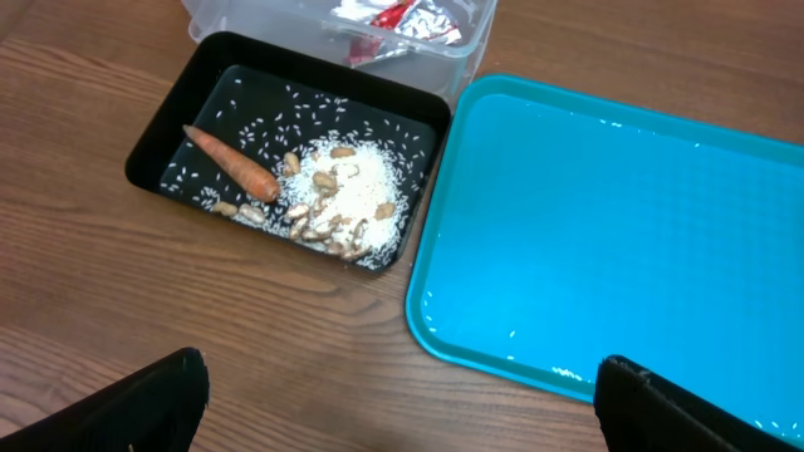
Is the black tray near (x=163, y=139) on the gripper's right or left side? My answer: left.
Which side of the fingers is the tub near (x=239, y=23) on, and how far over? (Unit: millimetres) Estimate: 172mm left.
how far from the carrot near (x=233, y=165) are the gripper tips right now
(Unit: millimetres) 356mm, roughly.
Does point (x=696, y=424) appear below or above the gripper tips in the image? Point (x=696, y=424) appears below the gripper tips in the image.
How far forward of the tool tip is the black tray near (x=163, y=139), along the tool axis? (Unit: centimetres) 32.8cm in the pointing direction.
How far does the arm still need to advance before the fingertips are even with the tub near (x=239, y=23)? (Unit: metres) 0.403m.
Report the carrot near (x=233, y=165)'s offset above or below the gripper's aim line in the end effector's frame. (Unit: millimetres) The gripper should go 48mm down.
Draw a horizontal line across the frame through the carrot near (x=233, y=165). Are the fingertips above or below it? In the frame, the fingertips are below the carrot near (x=233, y=165).
